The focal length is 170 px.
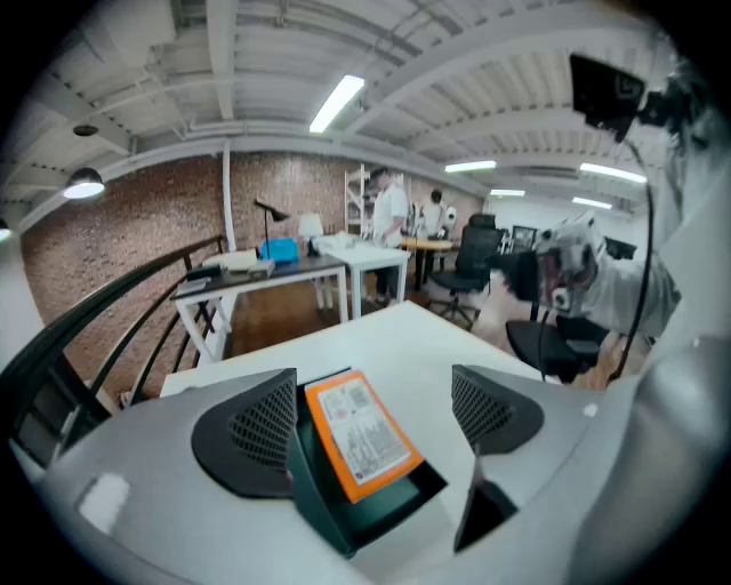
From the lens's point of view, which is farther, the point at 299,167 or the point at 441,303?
the point at 299,167

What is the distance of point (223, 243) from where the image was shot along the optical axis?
2.133 meters

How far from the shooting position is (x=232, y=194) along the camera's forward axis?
1.989m

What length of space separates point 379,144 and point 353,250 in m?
2.530

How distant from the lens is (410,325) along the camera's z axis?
53.0 centimetres

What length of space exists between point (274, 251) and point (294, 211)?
1829mm

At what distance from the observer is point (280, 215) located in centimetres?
107.7

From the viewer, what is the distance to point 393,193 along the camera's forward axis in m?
1.422

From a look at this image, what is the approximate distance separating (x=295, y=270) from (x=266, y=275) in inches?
8.26

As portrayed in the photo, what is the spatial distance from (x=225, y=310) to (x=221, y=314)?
0.484m

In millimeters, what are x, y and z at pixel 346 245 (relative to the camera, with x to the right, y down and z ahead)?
(-221, -430, 1641)

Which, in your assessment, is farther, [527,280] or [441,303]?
[441,303]

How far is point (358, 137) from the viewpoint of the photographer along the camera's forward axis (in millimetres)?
2376

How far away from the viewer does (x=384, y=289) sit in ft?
6.639

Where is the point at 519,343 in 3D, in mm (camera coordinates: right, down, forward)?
(895, 326, 813)

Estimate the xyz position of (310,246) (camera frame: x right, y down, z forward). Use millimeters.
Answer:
(-513, -371, 1422)

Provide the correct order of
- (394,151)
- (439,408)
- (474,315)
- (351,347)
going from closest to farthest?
(439,408) → (351,347) → (474,315) → (394,151)

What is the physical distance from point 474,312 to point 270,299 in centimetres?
269.7

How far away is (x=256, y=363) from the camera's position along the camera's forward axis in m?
0.355

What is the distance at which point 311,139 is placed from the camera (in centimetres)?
226.6

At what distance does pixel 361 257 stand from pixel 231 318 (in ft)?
5.591

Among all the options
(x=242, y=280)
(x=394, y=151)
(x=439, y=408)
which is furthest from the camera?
(x=394, y=151)

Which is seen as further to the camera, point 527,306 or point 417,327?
point 527,306
